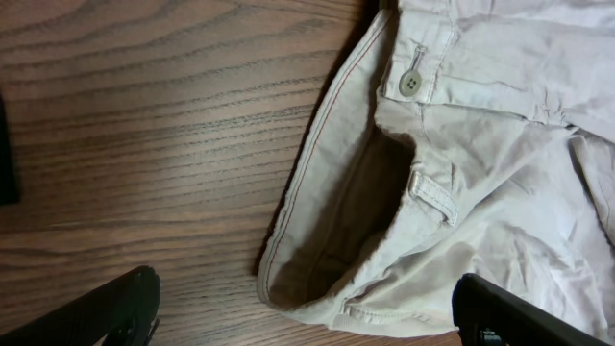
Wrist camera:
The depth at the point at (492,86) is 9.3 inches.
The range offset of the point at (583,28) beyond the point at (228,86) is 4.6 inches.
From the point at (134,275) to the point at (492,86) it is 10.2 inches.
